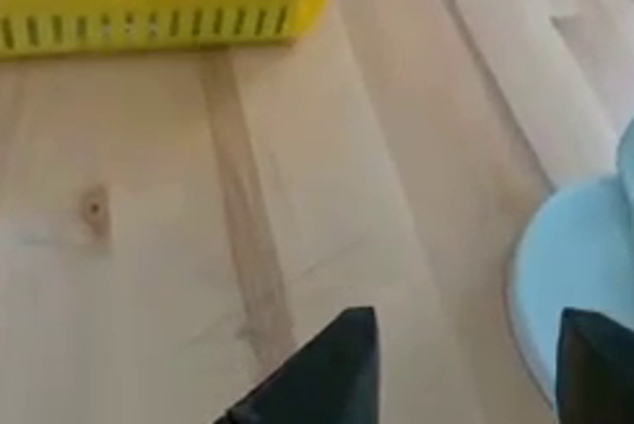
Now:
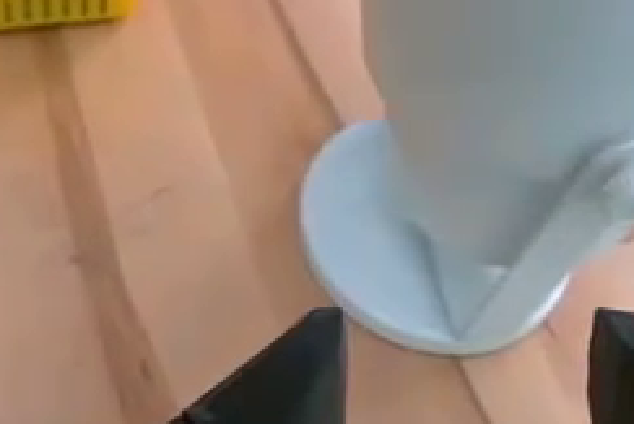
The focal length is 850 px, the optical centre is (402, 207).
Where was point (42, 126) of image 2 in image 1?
[207, 163]
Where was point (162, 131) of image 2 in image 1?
[344, 178]
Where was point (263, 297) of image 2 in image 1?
[468, 397]
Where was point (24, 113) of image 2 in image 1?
[187, 146]
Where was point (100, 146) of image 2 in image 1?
[272, 192]
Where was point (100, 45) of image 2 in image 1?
[273, 72]
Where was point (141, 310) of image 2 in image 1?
hidden
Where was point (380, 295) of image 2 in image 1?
hidden
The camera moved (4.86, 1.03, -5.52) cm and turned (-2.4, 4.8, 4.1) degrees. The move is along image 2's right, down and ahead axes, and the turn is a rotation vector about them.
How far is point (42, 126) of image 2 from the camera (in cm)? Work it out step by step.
In image 1: (207, 163)
Lens distortion: small
Corrected for the turn = (207, 163) rotated by (2.4, -4.8, -4.1) degrees = (126, 143)
Disparity in x = 126 - 42 = 84 px
Pixels from centre = 126 - 402 = -276 px
Depth = (focal length * move right - pixels from centre * move ahead) / disparity = (850 * 4.86 - (-276) * (-5.52)) / 84 = (4131 - 1523.52) / 84 = 2607.48 / 84 = 31.0 cm
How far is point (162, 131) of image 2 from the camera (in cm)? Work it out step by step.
In image 1: (344, 178)
Lens distortion: small
Corrected for the turn = (344, 178) rotated by (2.4, -4.8, -4.1) degrees = (268, 149)
Disparity in x = 268 - 162 = 106 px
Pixels from centre = 268 - 402 = -134 px
Depth = (focal length * move right - pixels from centre * move ahead) / disparity = (850 * 4.86 - (-134) * (-5.52)) / 106 = (4131 - 739.68) / 106 = 3391.32 / 106 = 32.0 cm
